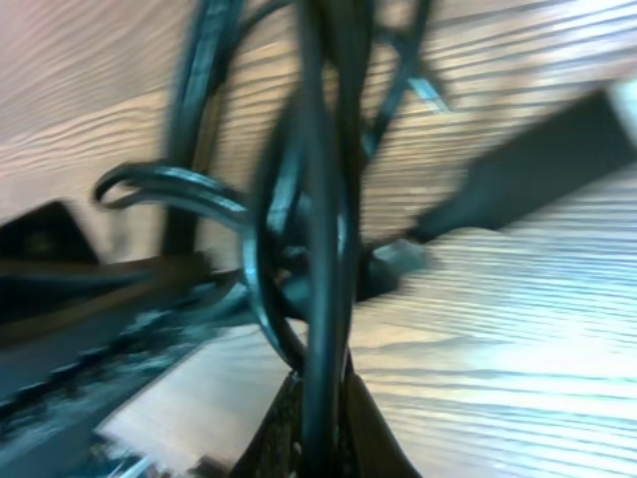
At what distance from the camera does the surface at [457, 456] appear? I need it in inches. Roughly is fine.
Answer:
about 10 in
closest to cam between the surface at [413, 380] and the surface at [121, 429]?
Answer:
the surface at [413, 380]
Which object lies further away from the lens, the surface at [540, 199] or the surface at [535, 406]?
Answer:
the surface at [535, 406]
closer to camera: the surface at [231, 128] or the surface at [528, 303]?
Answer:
the surface at [528, 303]
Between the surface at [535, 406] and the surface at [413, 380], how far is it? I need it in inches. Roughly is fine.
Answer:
about 3 in
